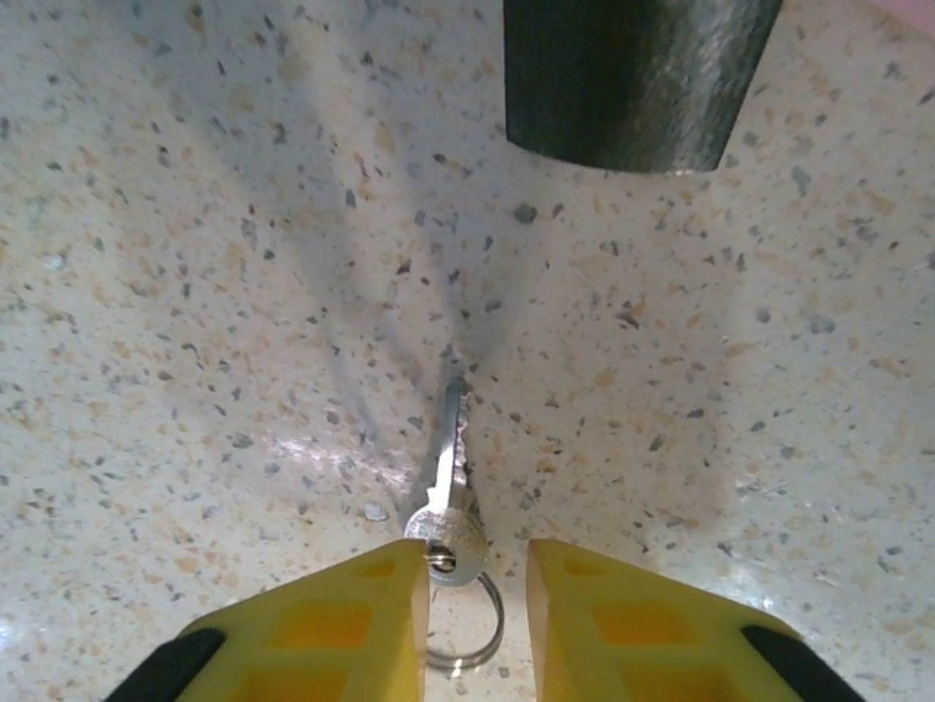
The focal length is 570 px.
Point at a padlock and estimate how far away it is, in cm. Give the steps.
Pixel: (637, 81)
Endpoints: (504, 87), (748, 87)
Span in the image = 748 - 504 = 244 px
Physical span ~ 3.2 cm
Depth = focal length * physical span / span in the image = 570 * 3.2 / 244 = 7.5 cm
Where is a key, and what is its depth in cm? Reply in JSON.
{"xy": [443, 490], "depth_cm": 10.7}
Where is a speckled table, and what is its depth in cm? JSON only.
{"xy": [176, 263], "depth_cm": 11.0}
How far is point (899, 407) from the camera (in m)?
0.089
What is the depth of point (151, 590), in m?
0.125
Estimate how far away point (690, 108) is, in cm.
7.2
